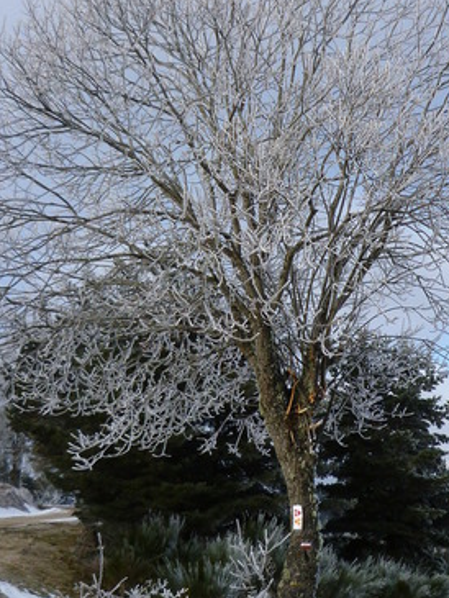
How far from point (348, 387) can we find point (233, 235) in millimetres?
2776

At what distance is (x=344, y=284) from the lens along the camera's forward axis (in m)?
7.24

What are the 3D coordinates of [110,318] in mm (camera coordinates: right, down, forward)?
(-1104, 178, 8143)

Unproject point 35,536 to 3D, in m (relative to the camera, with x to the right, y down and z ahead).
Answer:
(-2.87, 3.58, 13.13)

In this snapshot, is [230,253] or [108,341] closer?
[230,253]

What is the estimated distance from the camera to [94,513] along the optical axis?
12709mm

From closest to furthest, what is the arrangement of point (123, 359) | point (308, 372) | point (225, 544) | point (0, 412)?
1. point (308, 372)
2. point (123, 359)
3. point (225, 544)
4. point (0, 412)

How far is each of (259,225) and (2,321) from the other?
3251 mm

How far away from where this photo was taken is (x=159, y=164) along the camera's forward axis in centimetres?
777

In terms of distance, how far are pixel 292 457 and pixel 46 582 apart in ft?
15.4

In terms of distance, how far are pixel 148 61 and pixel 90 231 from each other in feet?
5.87

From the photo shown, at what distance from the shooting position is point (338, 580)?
10649mm

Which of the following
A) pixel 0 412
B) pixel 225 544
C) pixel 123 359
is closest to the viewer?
pixel 123 359

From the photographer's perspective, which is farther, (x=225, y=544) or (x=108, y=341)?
(x=225, y=544)

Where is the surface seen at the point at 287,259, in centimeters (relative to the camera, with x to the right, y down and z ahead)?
(54, -35, 711)

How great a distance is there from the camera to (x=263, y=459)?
43.4 feet

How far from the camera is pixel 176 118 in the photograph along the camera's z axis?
793 centimetres

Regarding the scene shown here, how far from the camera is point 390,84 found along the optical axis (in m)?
6.99

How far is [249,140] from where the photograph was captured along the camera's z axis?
6.82 metres

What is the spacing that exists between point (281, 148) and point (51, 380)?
382cm

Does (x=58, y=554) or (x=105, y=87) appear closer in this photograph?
(x=105, y=87)

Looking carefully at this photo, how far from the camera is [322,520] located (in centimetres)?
1501

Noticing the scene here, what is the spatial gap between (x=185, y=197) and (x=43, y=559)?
6.38 metres
